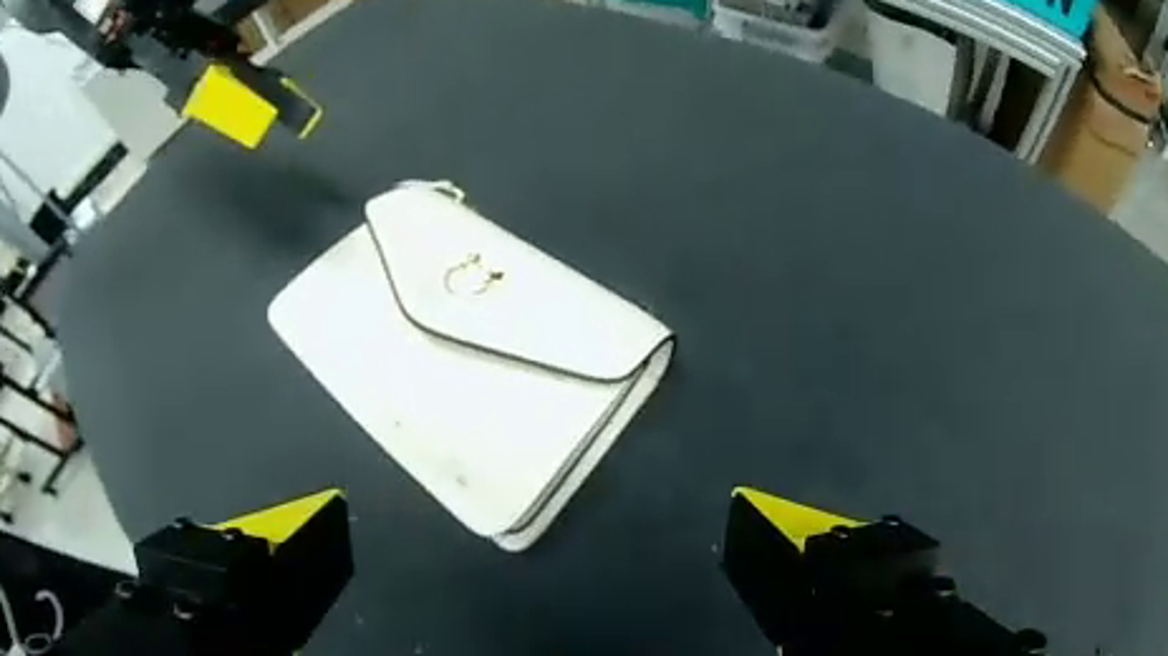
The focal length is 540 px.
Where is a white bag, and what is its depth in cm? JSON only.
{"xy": [485, 362], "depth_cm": 25.6}
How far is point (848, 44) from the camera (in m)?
1.102
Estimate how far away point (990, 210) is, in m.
0.304
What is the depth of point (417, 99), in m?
0.500
